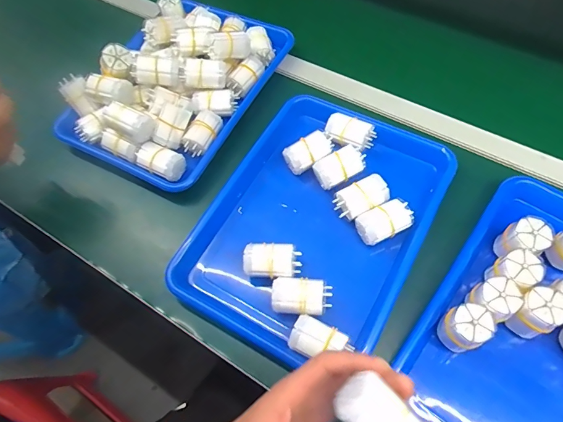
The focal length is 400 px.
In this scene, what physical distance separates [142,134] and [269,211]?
201mm

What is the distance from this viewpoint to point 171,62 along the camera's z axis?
566mm

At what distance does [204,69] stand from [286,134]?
0.145 meters

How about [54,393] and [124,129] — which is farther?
[54,393]

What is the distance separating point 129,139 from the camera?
550 mm

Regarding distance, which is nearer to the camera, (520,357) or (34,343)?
(520,357)

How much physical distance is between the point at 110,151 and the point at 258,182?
217mm

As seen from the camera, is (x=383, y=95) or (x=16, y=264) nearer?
(x=383, y=95)

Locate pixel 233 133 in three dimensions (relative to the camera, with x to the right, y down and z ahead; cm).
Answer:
(-6.9, -11.0, 56.9)

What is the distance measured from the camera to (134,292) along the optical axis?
497 millimetres

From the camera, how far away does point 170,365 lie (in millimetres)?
1144

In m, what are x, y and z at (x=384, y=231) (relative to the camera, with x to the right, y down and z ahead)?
(0.120, 0.024, 0.466)

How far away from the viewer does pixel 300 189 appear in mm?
545

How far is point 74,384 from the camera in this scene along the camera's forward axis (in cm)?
110.4

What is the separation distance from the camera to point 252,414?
32.4 cm

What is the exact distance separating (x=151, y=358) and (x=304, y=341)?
2.863 feet

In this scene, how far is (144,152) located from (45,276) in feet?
2.039

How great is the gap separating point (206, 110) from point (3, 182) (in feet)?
1.941

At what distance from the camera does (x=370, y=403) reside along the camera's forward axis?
26.7 centimetres

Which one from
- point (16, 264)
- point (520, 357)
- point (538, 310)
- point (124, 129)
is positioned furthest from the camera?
point (16, 264)

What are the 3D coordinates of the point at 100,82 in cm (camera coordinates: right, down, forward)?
(-25.2, -17.9, 56.1)

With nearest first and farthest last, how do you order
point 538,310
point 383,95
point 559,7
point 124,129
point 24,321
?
point 538,310 → point 124,129 → point 383,95 → point 24,321 → point 559,7

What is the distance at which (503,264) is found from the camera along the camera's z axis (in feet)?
1.358
